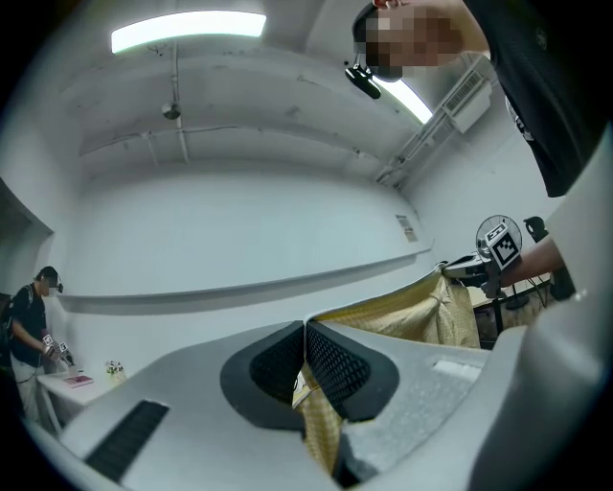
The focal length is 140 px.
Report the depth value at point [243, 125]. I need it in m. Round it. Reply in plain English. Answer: Point [243, 125] sits 1.3 m from the camera.
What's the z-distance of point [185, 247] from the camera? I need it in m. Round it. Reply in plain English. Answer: The distance between the lens and point [185, 247] is 1.0 m.
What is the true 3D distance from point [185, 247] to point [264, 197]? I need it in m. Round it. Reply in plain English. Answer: The distance separating point [185, 247] and point [264, 197] is roughly 0.9 m.
